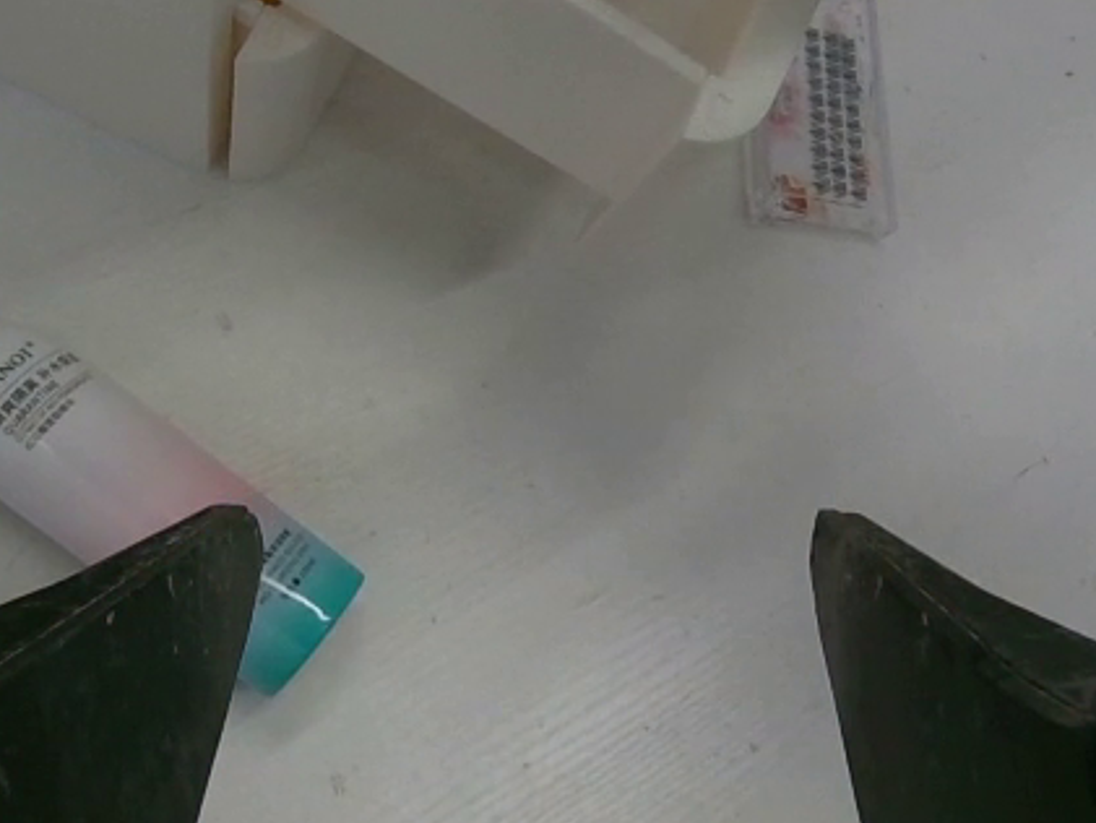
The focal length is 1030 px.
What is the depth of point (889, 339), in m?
0.423
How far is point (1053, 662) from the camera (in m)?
0.088
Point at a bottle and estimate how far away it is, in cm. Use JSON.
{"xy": [16, 410], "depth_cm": 26.8}
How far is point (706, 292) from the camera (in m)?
0.399
